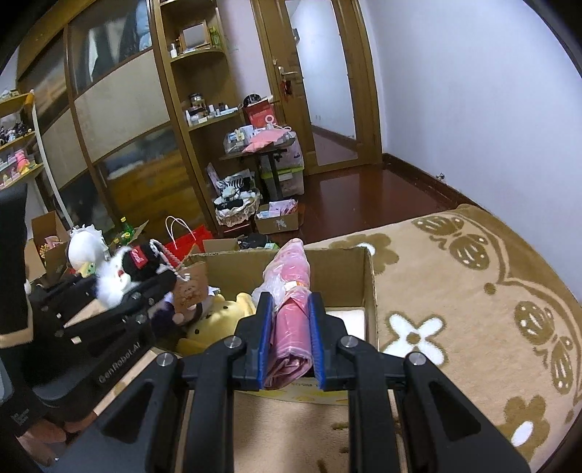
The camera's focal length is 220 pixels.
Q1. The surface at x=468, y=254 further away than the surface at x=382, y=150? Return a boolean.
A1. False

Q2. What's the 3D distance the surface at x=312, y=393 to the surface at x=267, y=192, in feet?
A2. 4.8 ft

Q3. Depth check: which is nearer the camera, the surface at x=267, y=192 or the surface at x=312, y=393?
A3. The surface at x=312, y=393

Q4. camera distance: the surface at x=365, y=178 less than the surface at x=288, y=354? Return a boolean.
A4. False

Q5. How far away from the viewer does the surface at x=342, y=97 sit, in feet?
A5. 5.2 ft

